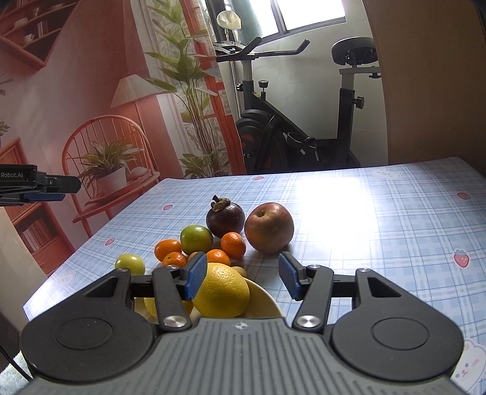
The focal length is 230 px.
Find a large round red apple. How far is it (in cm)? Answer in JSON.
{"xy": [269, 227], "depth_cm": 27.7}
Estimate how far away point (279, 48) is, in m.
1.184
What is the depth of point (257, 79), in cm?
142.8
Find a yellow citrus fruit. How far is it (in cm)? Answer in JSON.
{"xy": [223, 294], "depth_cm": 19.9}
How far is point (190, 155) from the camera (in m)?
1.134
